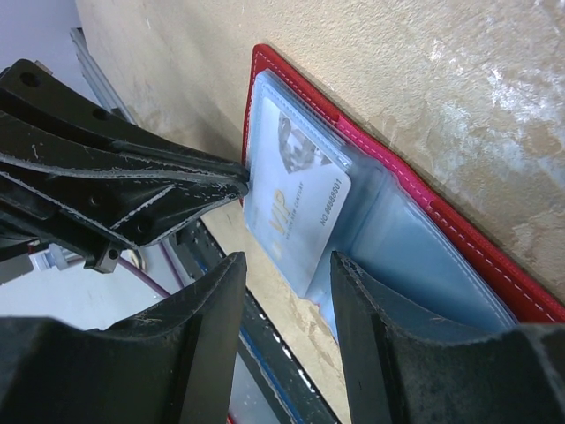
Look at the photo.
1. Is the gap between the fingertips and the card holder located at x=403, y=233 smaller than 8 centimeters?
yes
